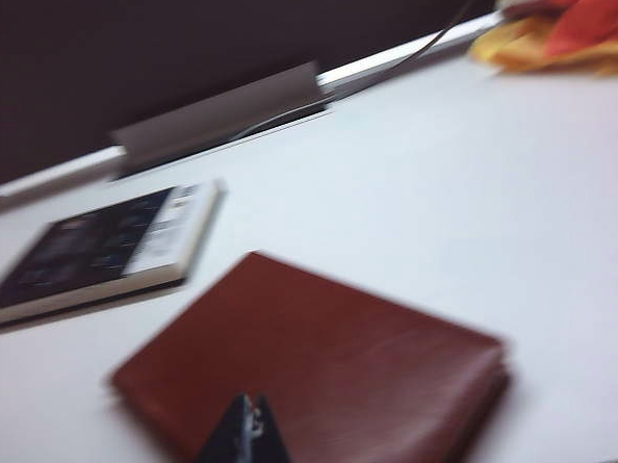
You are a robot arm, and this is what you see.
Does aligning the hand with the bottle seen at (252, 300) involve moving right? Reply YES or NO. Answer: not in view
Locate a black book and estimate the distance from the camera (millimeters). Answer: (99, 250), 502 millimetres
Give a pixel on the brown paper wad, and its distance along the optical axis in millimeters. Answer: not in view
